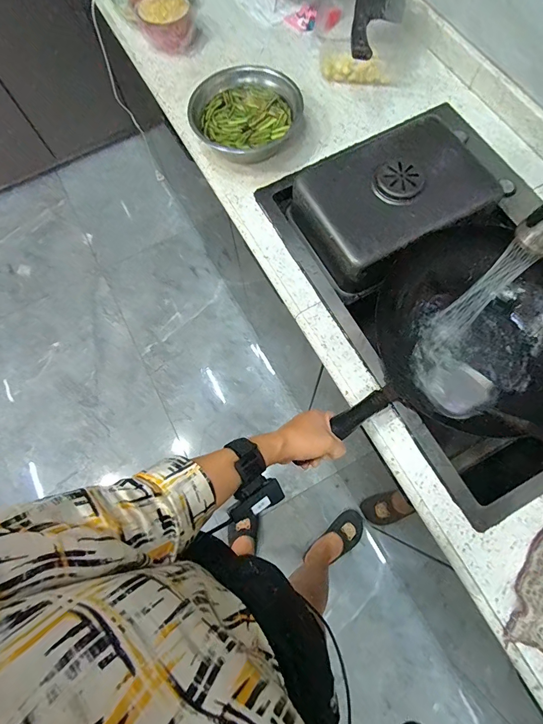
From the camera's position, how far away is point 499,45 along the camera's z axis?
29.03 inches

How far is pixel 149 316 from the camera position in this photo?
1544 millimetres

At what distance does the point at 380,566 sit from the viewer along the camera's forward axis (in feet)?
4.078

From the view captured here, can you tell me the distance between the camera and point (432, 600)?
1.222 m

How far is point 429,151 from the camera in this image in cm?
64.5

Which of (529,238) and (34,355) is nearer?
(529,238)

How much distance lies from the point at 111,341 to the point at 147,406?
32.3 cm

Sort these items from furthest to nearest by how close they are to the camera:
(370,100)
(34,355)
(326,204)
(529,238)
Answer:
(34,355) > (370,100) > (326,204) > (529,238)

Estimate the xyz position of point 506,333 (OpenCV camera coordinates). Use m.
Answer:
(0.405, -0.050, 0.640)

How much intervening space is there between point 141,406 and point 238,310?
0.539m

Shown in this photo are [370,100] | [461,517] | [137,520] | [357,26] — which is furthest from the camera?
[370,100]

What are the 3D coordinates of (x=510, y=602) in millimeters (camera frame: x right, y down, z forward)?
(320, 323, 499)

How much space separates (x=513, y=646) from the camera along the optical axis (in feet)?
1.607

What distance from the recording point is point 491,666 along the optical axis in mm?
1203

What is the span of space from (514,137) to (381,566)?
4.069 feet

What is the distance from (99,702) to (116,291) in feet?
5.208

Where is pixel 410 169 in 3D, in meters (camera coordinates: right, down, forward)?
(0.236, -0.328, 0.633)

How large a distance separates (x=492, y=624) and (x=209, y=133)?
93.9 centimetres

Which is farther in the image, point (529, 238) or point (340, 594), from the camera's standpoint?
point (340, 594)

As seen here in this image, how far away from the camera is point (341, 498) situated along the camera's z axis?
4.336 ft

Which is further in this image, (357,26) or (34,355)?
(34,355)

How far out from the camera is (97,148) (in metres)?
1.867

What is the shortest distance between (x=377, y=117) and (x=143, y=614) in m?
0.912
